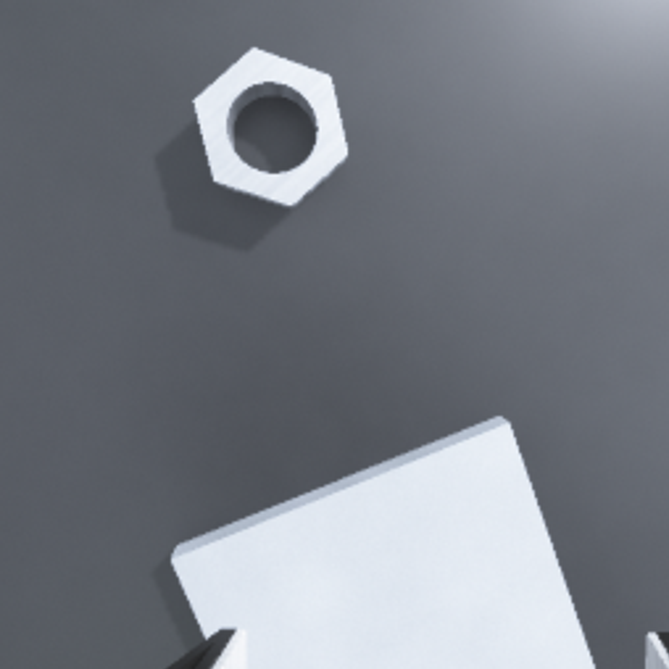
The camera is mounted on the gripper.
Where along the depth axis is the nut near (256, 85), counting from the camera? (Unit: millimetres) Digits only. 150
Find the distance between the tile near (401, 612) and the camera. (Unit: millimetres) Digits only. 167
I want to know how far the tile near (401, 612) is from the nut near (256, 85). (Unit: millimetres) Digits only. 112
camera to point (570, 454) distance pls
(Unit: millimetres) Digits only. 173
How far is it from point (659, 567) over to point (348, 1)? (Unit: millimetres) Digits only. 146
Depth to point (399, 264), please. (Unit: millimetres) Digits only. 167
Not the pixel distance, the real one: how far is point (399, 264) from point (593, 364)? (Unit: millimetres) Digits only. 50
